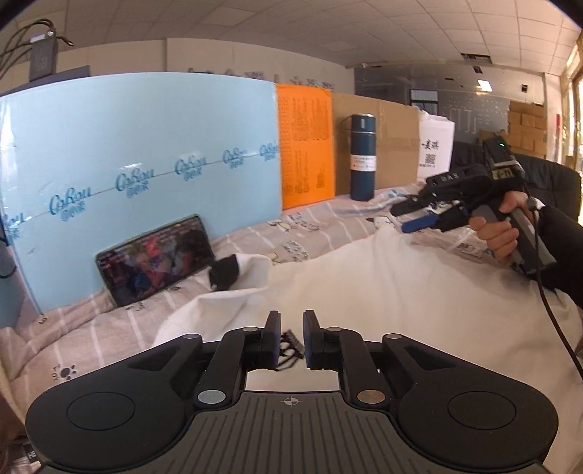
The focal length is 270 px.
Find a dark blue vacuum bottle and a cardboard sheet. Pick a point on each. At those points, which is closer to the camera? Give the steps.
Dark blue vacuum bottle: pixel (362, 156), depth ≈ 62.6 cm
Cardboard sheet: pixel (383, 138), depth ≈ 73.9 cm
Compare the depths: 62.6 < 73.9
Closer to the camera: dark blue vacuum bottle
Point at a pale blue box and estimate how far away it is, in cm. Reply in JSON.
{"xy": [138, 164], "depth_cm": 28.1}
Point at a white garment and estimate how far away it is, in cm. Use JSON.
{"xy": [383, 284], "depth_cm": 28.1}
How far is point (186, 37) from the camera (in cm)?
292.8
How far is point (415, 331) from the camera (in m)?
0.21
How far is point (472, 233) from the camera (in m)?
0.43
